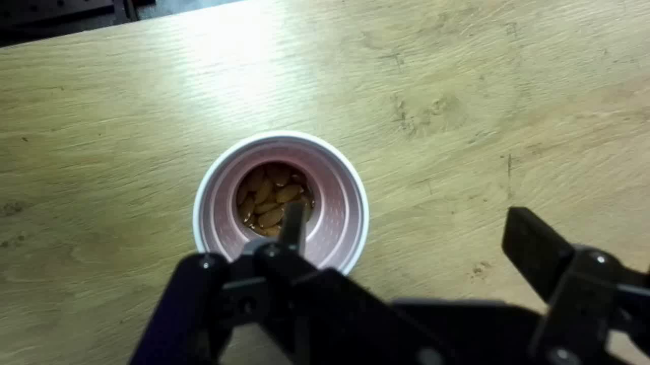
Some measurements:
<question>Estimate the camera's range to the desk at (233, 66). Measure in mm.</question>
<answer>311 mm</answer>
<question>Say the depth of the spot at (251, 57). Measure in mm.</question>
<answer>313 mm</answer>
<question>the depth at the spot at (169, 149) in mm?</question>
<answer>302 mm</answer>
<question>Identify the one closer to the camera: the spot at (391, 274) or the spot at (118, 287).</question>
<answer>The spot at (118, 287)</answer>
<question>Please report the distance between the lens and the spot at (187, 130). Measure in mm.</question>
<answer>305 mm</answer>
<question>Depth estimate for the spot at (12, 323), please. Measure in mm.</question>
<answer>283 mm</answer>
